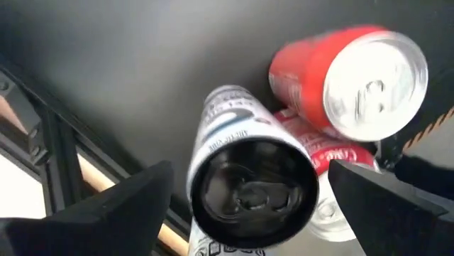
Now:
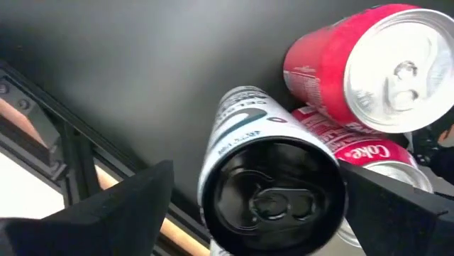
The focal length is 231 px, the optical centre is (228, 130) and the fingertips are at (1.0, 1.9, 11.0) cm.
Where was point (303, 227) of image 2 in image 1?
[279, 218]
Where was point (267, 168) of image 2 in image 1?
[251, 164]
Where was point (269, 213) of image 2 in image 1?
[250, 204]
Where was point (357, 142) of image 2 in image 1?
[330, 146]
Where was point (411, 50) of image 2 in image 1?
[380, 68]
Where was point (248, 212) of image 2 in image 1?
[232, 203]
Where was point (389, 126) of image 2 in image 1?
[359, 134]
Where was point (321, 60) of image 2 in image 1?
[304, 69]
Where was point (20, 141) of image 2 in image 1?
out of view
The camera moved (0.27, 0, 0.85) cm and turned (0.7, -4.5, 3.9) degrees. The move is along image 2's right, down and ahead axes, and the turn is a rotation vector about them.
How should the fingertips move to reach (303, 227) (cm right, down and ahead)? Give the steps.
In image 1: (279, 218)
Lens distortion: small
Corrected for the turn = (279, 218) rotated by (-0.7, 4.5, -3.9) degrees = (305, 219)
Disparity in y = 219 - 227 = -8 px, too small to triangulate
Depth by eye ≈ 9.3 cm
Right of the camera = (x - centre x) * depth / focal length = (303 - 228) * 9.3 / 231 = 3.0 cm
Down from the camera = (y - centre y) * depth / focal length = (227 - 130) * 9.3 / 231 = 3.9 cm
From the fingertips = (right, down, depth) - fingertips = (3.0, 3.9, 9.3) - (1.0, 1.9, 11.0) = (2.0, 2.0, -1.7) cm
Would the fingertips close on that exact spot? maybe
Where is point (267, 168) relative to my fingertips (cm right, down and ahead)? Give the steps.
In image 1: (251, 164)
Lens distortion: small
Corrected for the turn = (251, 164) rotated by (-0.7, 4.5, -3.9) degrees = (272, 165)
Disparity in x = 272 - 267 = 5 px, too small to triangulate
Depth by eye ≈ 8.8 cm
Right of the camera = (x - centre x) * depth / focal length = (267 - 228) * 8.8 / 231 = 1.5 cm
Down from the camera = (y - centre y) * depth / focal length = (168 - 130) * 8.8 / 231 = 1.4 cm
From the fingertips = (right, down, depth) - fingertips = (1.5, 1.4, 8.8) - (1.0, 1.9, 11.0) = (0.5, -0.5, -2.2) cm
Would the fingertips close on that exact spot? maybe
